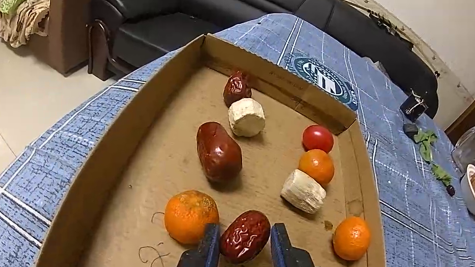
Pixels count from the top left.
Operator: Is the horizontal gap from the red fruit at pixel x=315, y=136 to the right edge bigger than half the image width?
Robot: no
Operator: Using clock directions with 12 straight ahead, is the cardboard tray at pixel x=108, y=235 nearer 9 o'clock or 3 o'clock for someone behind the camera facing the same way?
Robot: 9 o'clock
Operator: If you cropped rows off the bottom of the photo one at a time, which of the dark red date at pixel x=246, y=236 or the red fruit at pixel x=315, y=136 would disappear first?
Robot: the dark red date
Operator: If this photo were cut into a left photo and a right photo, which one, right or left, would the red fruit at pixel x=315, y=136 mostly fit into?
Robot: right
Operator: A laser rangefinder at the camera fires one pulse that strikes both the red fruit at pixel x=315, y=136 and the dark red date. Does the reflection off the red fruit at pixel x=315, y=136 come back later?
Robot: yes
